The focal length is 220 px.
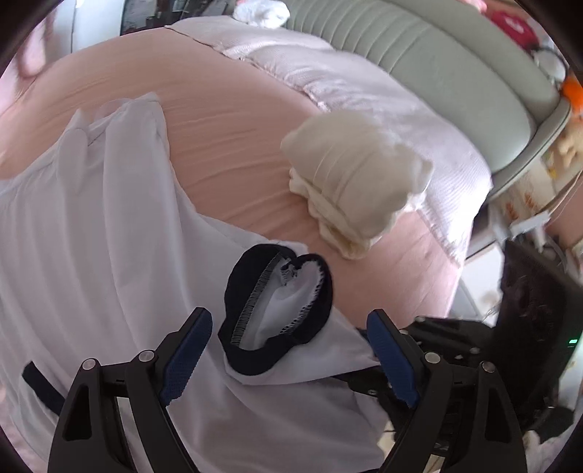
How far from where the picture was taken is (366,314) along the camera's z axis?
0.192m

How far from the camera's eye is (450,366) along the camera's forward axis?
61 millimetres

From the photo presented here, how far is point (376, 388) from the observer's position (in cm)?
10.4

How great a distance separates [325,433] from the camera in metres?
0.109

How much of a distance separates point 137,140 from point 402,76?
758 millimetres

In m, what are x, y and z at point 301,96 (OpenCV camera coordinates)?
(0.027, -0.309, 0.380)

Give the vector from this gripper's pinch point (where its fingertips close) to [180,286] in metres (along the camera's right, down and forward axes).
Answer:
(-0.073, -0.009, 0.008)

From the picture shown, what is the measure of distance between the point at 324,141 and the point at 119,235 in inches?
6.88

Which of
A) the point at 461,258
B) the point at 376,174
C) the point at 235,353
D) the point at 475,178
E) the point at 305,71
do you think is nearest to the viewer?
the point at 235,353

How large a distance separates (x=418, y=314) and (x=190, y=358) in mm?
231

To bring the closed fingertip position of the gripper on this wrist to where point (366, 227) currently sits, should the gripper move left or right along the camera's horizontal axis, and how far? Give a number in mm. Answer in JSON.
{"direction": "right", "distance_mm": 61}

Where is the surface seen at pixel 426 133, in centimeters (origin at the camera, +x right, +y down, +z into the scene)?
(28.5, -23.8, 35.4)

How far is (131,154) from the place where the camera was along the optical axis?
6.64 inches

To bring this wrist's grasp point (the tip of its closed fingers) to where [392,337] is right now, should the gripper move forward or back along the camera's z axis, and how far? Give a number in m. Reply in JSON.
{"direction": "back", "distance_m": 0.045}

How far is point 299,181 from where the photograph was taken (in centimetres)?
19.8

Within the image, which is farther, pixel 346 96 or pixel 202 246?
pixel 346 96

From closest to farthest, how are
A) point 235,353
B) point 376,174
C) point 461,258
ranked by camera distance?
1. point 235,353
2. point 376,174
3. point 461,258

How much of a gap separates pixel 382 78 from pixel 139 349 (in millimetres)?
785

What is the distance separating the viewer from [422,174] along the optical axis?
0.172 meters

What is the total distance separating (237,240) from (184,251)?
0.138ft

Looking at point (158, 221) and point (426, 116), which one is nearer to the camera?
point (158, 221)

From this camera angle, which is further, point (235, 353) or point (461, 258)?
point (461, 258)

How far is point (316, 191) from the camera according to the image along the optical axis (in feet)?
0.630

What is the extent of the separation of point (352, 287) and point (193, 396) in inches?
6.29

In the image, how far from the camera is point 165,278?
137 mm

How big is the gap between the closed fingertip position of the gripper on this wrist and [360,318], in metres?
0.091

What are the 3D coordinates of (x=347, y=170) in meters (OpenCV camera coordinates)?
(0.044, -0.058, 0.155)
